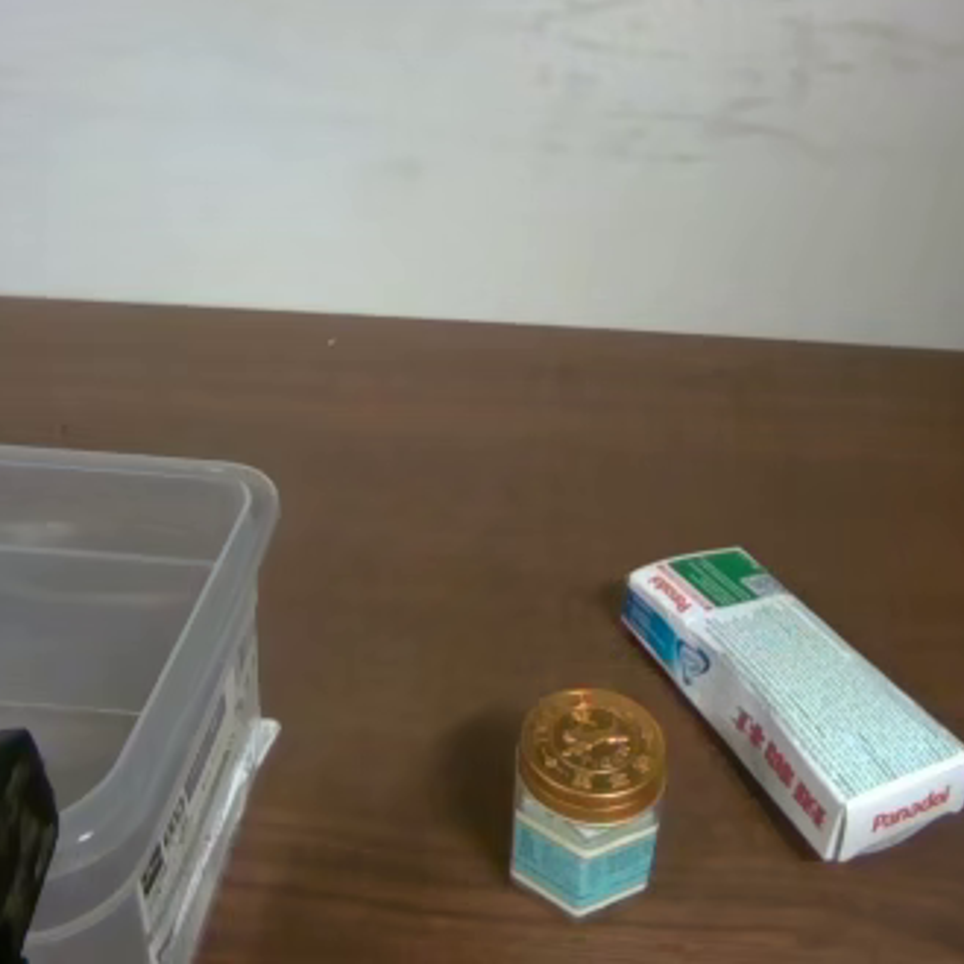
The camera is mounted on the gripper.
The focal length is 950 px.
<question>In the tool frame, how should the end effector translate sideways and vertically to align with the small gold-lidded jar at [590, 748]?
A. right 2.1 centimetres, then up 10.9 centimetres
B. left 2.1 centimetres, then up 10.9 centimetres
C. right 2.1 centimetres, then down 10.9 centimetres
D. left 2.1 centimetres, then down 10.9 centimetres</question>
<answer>C</answer>
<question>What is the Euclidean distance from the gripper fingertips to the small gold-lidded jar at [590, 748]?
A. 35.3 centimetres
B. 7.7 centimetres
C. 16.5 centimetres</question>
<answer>C</answer>
